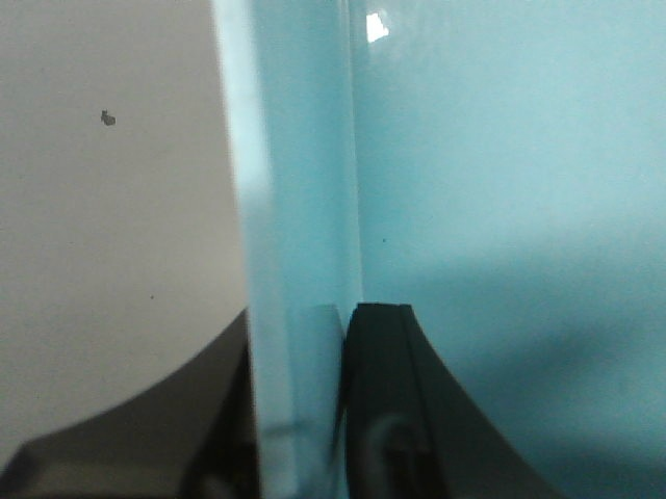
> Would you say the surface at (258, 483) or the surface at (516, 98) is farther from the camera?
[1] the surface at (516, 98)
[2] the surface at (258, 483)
[1]
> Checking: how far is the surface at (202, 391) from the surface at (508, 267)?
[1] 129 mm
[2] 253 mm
[1]
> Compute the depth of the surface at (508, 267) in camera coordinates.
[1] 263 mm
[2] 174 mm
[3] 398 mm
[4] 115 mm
[2]
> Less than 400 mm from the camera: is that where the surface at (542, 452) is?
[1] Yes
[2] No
[1]
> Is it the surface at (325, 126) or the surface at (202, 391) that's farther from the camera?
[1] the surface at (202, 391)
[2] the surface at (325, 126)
[2]
